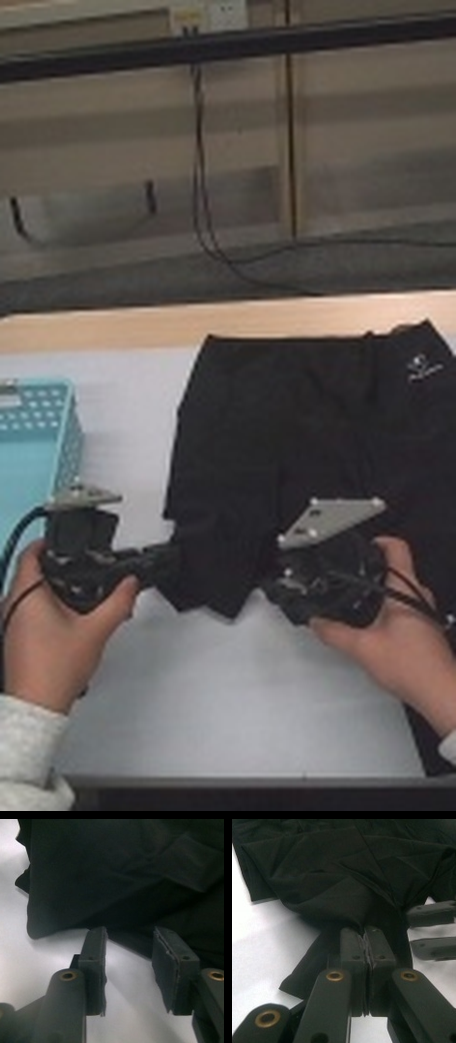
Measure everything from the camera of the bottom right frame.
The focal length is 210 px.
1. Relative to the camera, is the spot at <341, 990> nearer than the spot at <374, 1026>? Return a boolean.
true
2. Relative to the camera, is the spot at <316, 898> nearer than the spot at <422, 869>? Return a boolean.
true
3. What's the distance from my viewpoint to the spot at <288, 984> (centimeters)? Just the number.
13.3
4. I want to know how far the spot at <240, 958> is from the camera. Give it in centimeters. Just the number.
14.1
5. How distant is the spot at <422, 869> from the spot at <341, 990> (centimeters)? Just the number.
19.7
